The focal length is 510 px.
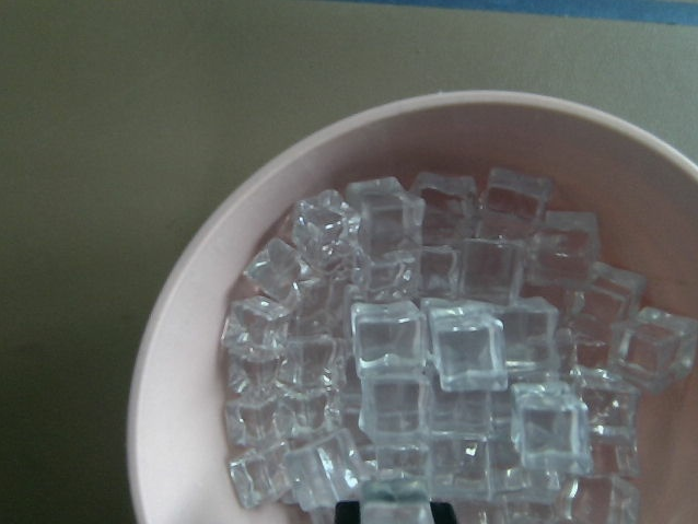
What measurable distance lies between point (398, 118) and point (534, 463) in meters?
0.12

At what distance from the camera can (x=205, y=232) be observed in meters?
0.14

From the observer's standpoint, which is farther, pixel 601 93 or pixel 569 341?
pixel 601 93

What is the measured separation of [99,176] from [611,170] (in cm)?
21.4

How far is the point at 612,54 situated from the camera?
238mm

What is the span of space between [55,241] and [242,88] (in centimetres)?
11.3

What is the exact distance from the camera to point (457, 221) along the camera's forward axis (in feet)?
0.62

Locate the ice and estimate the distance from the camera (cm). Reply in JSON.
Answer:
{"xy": [437, 348], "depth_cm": 17.7}

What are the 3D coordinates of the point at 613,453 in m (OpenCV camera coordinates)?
(0.103, 0.075, 0.197)

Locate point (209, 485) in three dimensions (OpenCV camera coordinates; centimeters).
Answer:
(-5.0, 8.0, 18.1)

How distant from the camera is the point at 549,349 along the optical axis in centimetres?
18.6

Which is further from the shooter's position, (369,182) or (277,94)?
(277,94)

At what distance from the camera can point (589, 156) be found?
0.16 m

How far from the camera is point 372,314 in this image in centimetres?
18.2

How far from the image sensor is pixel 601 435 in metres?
0.19

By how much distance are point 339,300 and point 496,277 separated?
0.06 m

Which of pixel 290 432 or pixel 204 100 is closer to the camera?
pixel 290 432

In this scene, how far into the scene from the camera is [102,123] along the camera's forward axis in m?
0.23
